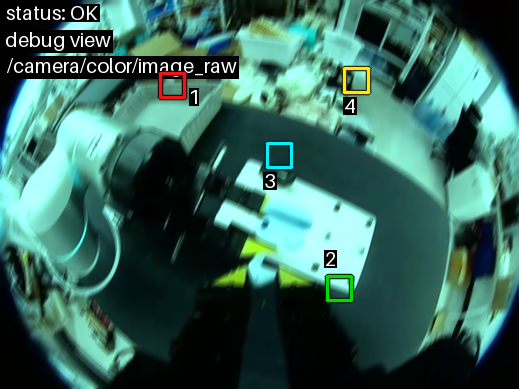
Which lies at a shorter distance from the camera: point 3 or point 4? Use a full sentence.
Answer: In the comparison between point 3 and point 4, the closer to the camera is point 3.
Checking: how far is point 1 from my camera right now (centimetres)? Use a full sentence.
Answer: The camera sees point 1 at a depth of 36.7 centimetres.
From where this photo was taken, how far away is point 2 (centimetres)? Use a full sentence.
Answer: Point 2 lies at roughly 27.1 centimetres from the camera.
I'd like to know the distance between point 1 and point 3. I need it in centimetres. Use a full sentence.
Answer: Point 1 and point 3 sit about 39.3 centimetres from each other.
